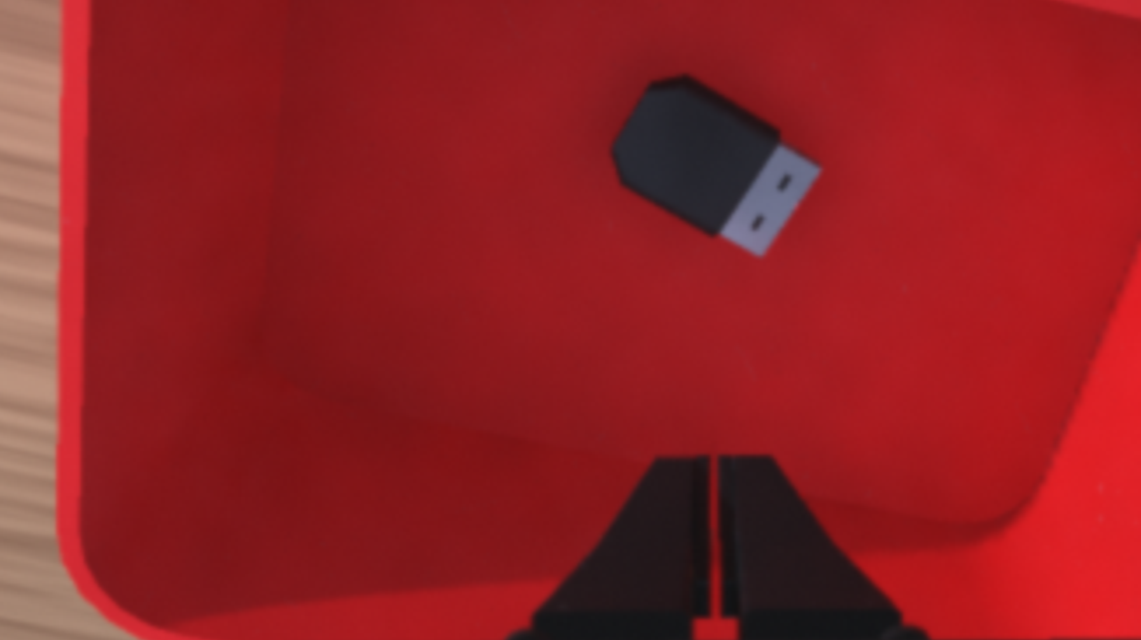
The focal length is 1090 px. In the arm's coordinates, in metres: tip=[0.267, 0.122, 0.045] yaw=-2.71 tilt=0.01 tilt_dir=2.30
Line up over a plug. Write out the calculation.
Plug: at (712, 162)
Going straight down, the gripper lands at: (709, 230)
Gap right in the picture ≈ 0.001 m
Gap up in the picture ≈ 0.016 m
Picture right, in the arm's axes = (cos(yaw), sin(yaw)) = (cos(-2.71), sin(-2.71)) = (-0.908, -0.418)
Picture up, in the arm's axes = (-sin(yaw), cos(yaw)) = (0.418, -0.908)
Move = gap right × picture right + gap up × picture up = 0.001 × (-0.908, -0.418) + 0.016 × (0.418, -0.908) = (0.006, -0.015) m
New position = tip + move = (0.267, 0.122) + (0.006, -0.015) = (0.273, 0.107) m
Length of the move = √(0.006² + (-0.015)²) = 0.016 m
Lined up before moving (within 0.02 m)? 0.016 < 0.02, so yes
